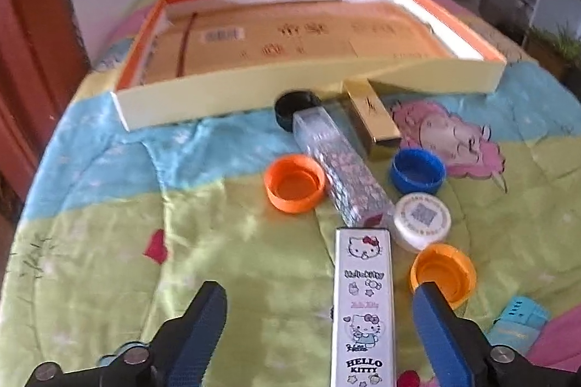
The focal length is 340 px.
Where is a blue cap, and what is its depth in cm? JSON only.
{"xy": [418, 169], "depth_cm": 19.0}
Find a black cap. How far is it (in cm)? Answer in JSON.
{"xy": [295, 107], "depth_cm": 20.7}
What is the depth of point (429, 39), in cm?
31.2
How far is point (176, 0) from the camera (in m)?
0.326
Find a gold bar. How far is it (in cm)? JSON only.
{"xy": [374, 115], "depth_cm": 20.0}
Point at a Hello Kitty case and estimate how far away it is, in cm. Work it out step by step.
Location: (364, 307)
Endpoints: (332, 314), (394, 316)
Size in pixels = √((394 - 332)² + (316 - 314)²) = 62 px
True size ≈ 2.5 cm
Depth = focal length · true size / size in pixels = 340 · 2.5 / 62 = 13.7 cm
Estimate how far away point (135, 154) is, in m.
0.193
